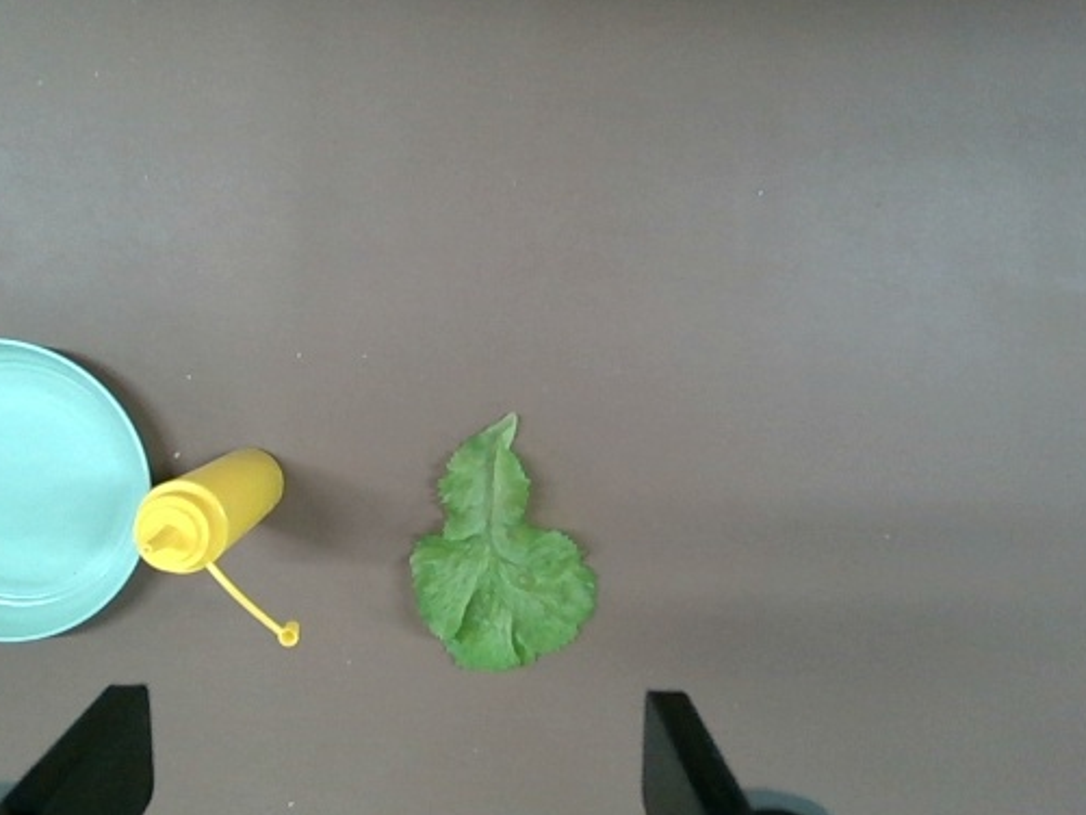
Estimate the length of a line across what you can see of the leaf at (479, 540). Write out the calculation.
Physical size ≈ 14.1 cm
Edge pixels: (444, 468), (536, 654)
Size in the image = sqrt((536 - 444)^2 + (654 - 468)^2) = 208 px
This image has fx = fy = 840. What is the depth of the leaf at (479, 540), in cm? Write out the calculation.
Depth = focal length * physical size / size in the image = 840 * 14.1 / 208 = 56.9 cm
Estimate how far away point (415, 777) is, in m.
0.579
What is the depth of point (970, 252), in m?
0.540
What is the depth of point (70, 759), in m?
0.122
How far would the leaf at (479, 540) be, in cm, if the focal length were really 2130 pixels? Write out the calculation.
Depth = focal length * physical size / size in the image = 2130 * 14.1 / 208 = 144.4 cm
